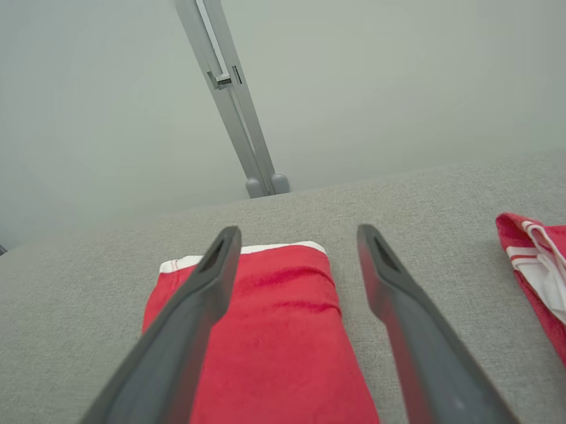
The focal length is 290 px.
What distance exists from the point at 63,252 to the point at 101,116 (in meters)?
0.370

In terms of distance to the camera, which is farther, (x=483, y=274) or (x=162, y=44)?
(x=162, y=44)

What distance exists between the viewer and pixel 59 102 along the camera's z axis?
66.9 cm

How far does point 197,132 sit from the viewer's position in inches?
26.95

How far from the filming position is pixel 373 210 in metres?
0.351

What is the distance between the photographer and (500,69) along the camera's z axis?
54.1cm

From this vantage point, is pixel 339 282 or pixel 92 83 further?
pixel 92 83

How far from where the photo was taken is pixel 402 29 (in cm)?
51.8

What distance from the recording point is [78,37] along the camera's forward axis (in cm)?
57.5

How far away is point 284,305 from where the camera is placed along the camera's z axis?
214 millimetres

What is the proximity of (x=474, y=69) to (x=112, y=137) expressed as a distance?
0.813 m

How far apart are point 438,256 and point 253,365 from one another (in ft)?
0.646

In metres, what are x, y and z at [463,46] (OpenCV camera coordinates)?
(0.334, -0.307, 0.525)

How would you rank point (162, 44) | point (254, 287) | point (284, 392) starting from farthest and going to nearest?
1. point (162, 44)
2. point (254, 287)
3. point (284, 392)

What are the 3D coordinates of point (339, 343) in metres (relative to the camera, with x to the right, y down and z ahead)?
(0.038, 0.088, 0.196)

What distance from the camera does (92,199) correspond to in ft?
2.786

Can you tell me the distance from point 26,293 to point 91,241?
0.108m

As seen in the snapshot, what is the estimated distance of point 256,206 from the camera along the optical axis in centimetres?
42.5

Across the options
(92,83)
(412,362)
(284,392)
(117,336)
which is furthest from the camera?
(92,83)

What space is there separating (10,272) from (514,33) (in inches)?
37.90

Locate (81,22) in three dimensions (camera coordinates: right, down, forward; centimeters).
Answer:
(-39.7, -37.4, 55.7)

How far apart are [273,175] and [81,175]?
532 mm

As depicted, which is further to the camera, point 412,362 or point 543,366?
point 543,366
